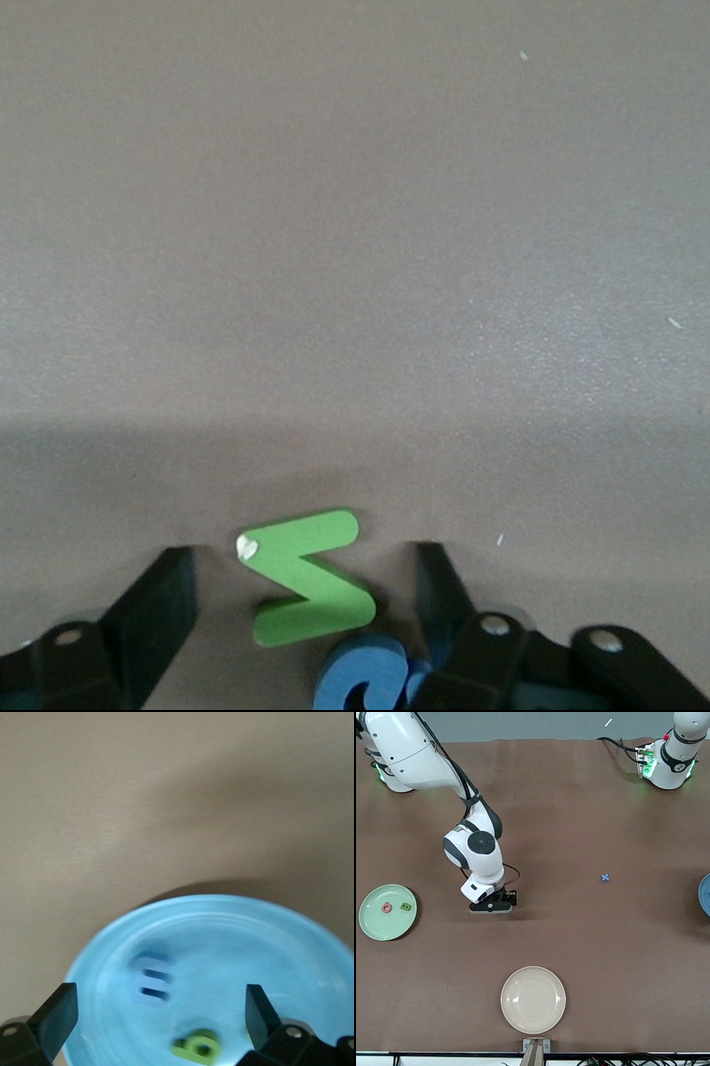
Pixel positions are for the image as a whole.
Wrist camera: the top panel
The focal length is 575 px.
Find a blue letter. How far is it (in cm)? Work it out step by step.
Position in the image: (366, 678)
Edges: (323, 671), (409, 671)
Size in the image = 409 − 323 = 86 px
True size ≈ 2.2 cm
Depth = focal length × true size / size in the image = 575 × 2.2 / 86 = 14.7 cm
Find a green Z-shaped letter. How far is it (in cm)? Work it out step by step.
Position in the image: (308, 580)
Edges: (292, 520), (318, 637)
Size in the image = √((318 − 292)² + (637 − 520)²) = 120 px
True size ≈ 3.0 cm
Depth = focal length × true size / size in the image = 575 × 3.0 / 120 = 14.4 cm
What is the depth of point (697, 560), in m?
0.153
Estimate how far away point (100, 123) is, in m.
0.164
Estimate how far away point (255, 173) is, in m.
0.163
